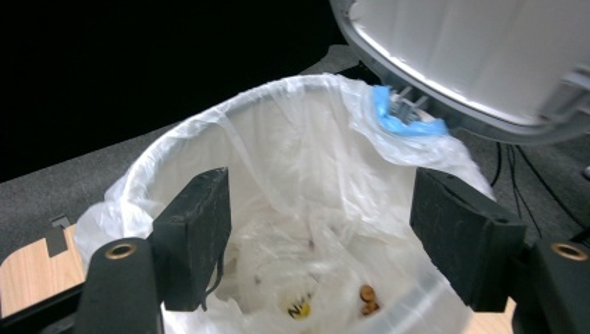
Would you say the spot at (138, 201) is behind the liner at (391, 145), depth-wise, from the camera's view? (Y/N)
N
